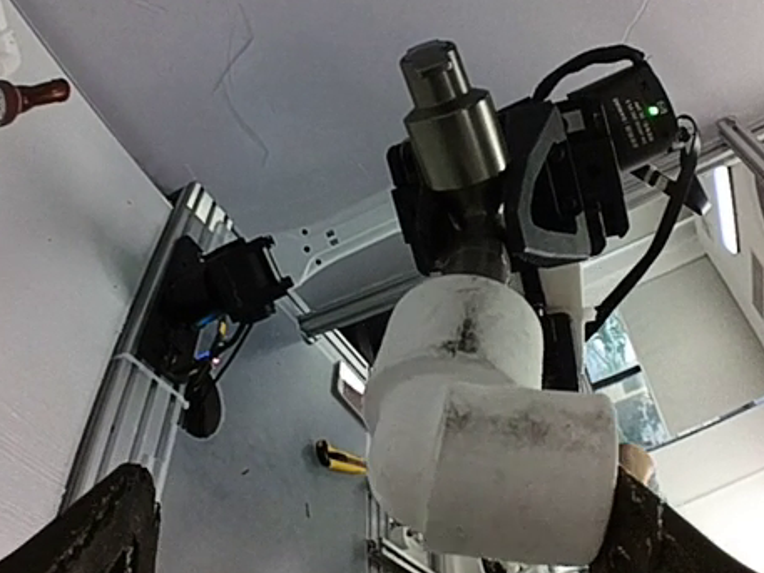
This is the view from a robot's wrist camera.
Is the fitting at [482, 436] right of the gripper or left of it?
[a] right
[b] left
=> a
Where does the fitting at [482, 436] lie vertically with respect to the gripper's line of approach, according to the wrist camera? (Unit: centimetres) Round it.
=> 2 cm up
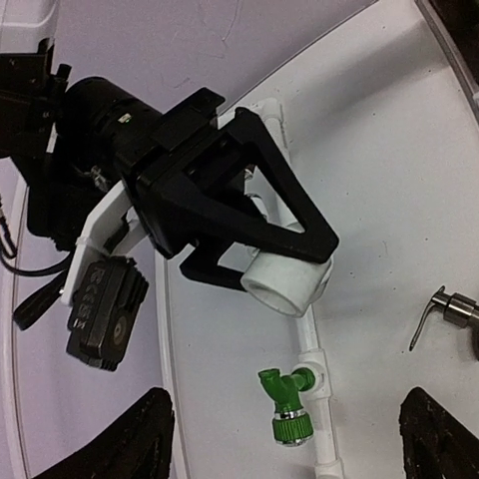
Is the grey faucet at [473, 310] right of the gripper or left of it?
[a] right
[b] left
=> a
